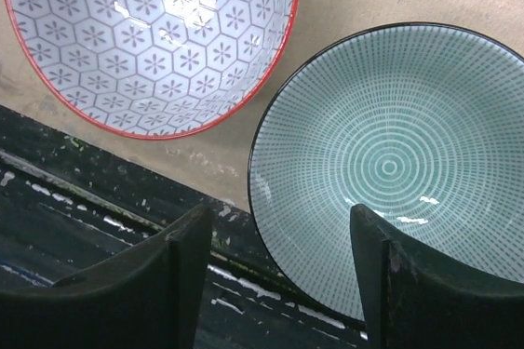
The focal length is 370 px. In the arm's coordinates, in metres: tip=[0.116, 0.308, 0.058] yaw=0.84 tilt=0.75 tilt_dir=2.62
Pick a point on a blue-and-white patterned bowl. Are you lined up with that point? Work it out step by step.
Blue-and-white patterned bowl: pixel (154, 39)
Where the gripper would land if it went straight down: (280, 212)
Offset right in the picture: about -0.067 m
Offset up in the picture: about 0.076 m
Picture right, in the arm's axes = (cos(yaw), sin(yaw)) = (cos(0.84), sin(0.84)) = (0.667, 0.745)
Picture up, in the arm's axes = (-sin(yaw), cos(yaw)) = (-0.745, 0.667)
Move = offset right * picture right + offset up * picture up = -0.067 * (0.667, 0.745) + 0.076 * (-0.745, 0.667) = (-0.101, 0.001) m
Goal = tip + move = (0.116, 0.308) + (-0.101, 0.001) = (0.015, 0.309) m
Distance to move = sqrt((-0.101)^2 + 0.001^2) = 0.101 m
Lined up (within 0.02 m)? 0.101 >= 0.02, so no
